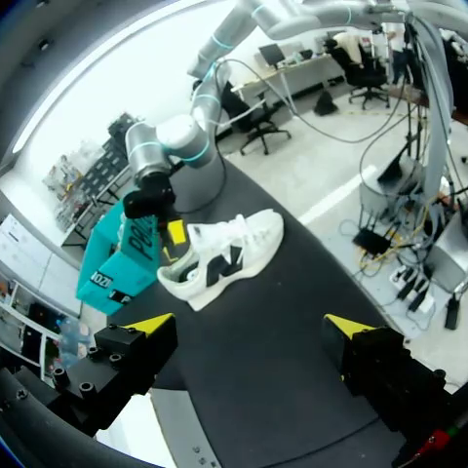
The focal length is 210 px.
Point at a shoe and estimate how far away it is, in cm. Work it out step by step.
Position in the image: (231, 251)
Edge pixels: (163, 286), (279, 214)
Span in pixels = √((279 − 163)² + (286 − 214)²) = 137 px
Real span ≈ 28.2 cm
Depth = focal length × real span ÷ span in pixels = 210 × 28.2 ÷ 137 = 43.2 cm
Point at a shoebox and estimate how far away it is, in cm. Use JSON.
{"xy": [118, 268], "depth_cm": 48.3}
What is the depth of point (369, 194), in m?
0.945
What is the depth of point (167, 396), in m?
0.271
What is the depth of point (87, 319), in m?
2.064
